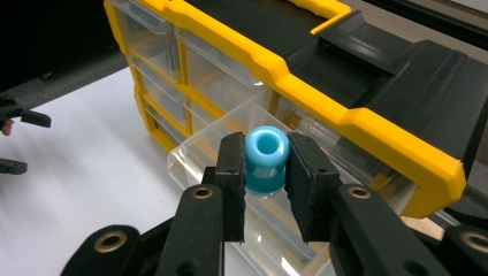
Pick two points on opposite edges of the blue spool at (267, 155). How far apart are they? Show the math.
Real size ≈ 3.2 cm
Edge pixels: (267, 125), (267, 196)
Size in pixels = 196 - 125 = 71 px
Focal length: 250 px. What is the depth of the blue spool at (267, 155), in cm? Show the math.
Depth = focal length · real size / size in pixels = 250 · 3.2 / 71 = 11.3 cm
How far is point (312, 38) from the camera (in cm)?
20.4
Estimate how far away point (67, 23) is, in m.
1.218
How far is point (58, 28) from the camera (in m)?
1.201
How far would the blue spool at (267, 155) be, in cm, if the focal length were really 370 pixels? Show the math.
Depth = focal length · real size / size in pixels = 370 · 3.2 / 71 = 16.7 cm
